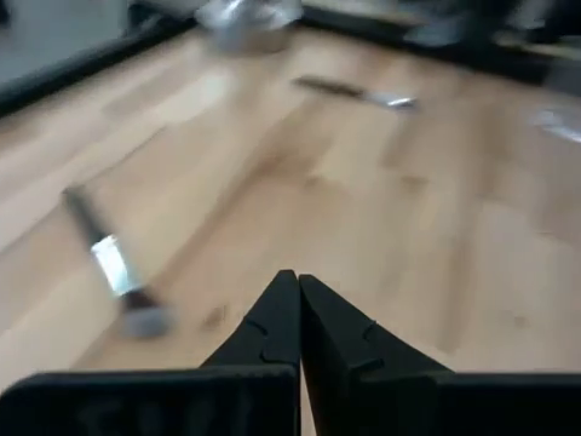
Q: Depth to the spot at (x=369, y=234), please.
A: 28.4 centimeters
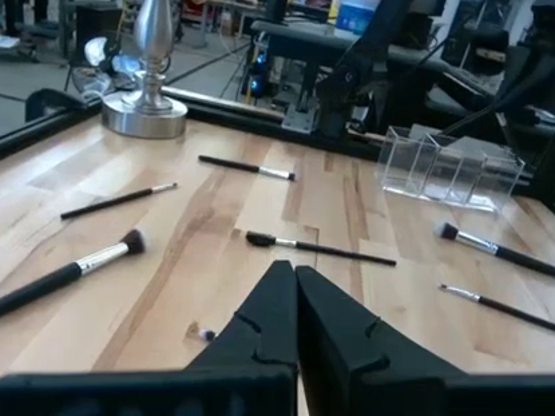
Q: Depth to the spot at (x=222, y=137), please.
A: 54.8 centimeters
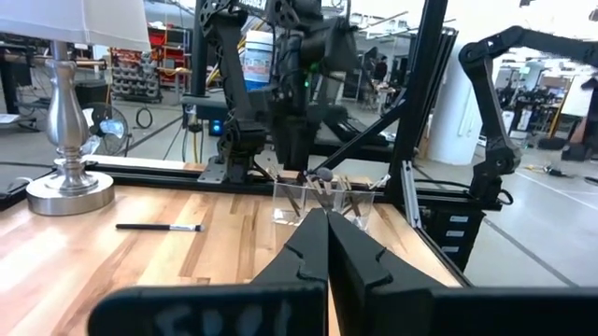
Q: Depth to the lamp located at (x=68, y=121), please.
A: 49.6 centimeters
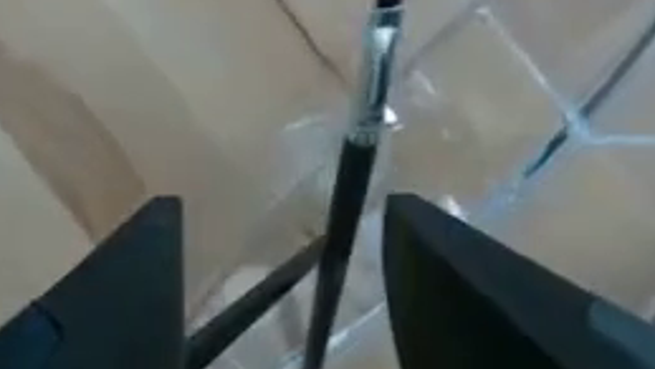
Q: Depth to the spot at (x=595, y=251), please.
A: 26.1 centimeters
